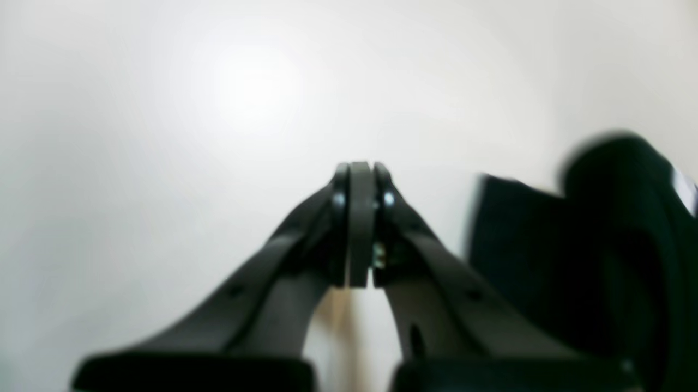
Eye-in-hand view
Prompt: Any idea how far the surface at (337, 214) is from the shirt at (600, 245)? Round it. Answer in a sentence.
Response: Measured in 3D, the distance from the surface at (337, 214) to the shirt at (600, 245) is 21 cm.

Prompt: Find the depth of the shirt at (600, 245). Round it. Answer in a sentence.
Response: In this image, the depth of the shirt at (600, 245) is roughly 21 cm.

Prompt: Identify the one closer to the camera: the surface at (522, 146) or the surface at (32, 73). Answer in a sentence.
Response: Looking at the surface at (522, 146) and the surface at (32, 73), the camera sits closer to the surface at (32, 73).

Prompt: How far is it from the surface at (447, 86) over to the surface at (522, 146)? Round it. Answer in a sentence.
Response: The distance of the surface at (447, 86) from the surface at (522, 146) is about 7 cm.

